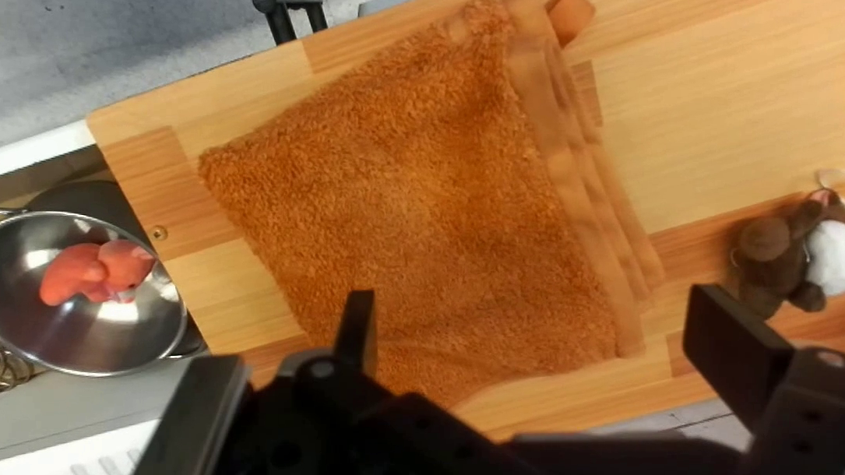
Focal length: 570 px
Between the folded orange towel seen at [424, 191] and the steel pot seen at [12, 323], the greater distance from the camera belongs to the steel pot.
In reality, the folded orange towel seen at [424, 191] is 14cm wide.
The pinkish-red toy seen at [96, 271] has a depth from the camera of 35cm.
